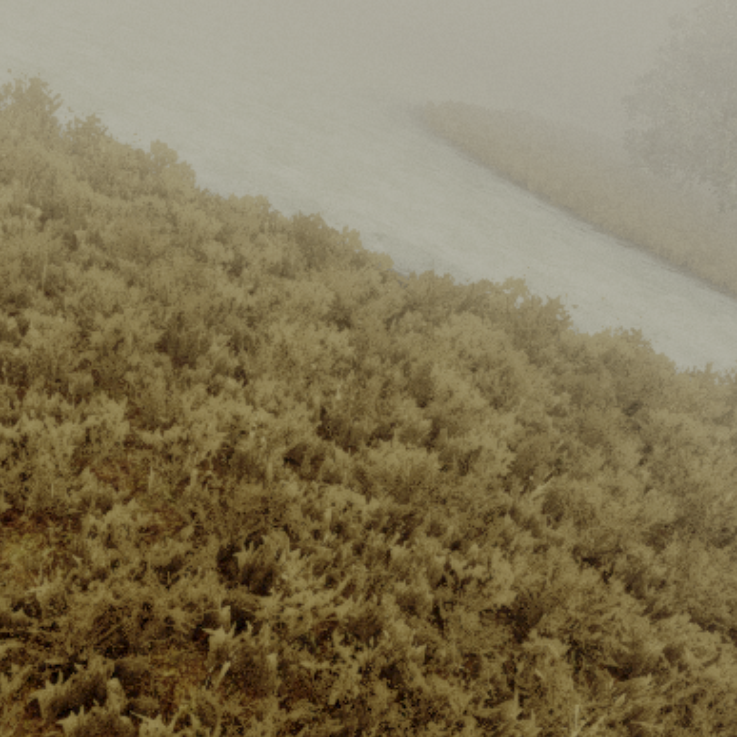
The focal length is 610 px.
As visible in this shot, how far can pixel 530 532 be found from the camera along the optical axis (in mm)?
5209

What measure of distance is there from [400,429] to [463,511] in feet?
3.07

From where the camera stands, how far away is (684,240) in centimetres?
1965

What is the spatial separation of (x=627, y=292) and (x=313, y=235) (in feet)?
32.1

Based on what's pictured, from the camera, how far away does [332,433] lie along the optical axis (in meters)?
5.83

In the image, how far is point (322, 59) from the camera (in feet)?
109

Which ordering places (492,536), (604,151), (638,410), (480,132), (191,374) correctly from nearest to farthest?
(492,536)
(191,374)
(638,410)
(480,132)
(604,151)

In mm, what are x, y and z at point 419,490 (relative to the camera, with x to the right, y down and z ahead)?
(393, 985, 4991)

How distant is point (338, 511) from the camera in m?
4.55

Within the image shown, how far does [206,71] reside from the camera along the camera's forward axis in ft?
63.1

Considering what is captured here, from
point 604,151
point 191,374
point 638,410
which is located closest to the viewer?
point 191,374

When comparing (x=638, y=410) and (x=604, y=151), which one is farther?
(x=604, y=151)

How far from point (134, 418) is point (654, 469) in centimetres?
588

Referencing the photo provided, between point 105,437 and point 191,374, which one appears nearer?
point 105,437

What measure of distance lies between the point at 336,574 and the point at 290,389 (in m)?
1.88

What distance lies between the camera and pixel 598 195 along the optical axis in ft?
73.4

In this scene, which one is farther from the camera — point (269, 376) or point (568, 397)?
point (568, 397)

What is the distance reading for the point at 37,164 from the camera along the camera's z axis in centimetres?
697

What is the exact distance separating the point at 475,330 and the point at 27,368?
5098 millimetres

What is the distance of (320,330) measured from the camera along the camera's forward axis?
614cm
